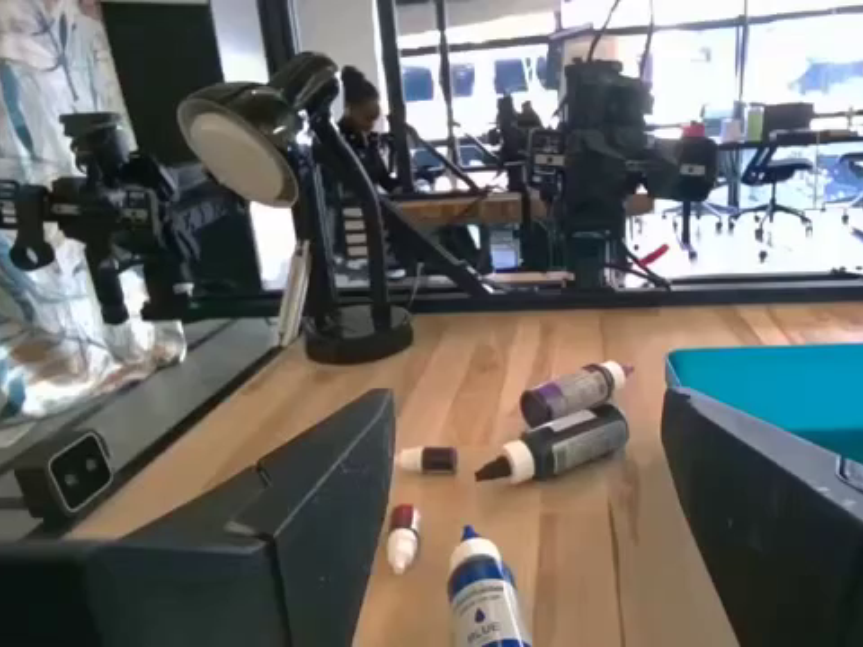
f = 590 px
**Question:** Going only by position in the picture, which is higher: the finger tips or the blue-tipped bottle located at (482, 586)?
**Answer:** the finger tips

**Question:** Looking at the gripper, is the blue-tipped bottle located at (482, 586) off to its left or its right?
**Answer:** left

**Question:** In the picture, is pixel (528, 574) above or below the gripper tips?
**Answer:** below

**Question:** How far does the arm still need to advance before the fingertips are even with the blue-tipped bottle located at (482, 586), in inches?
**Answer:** 4.9

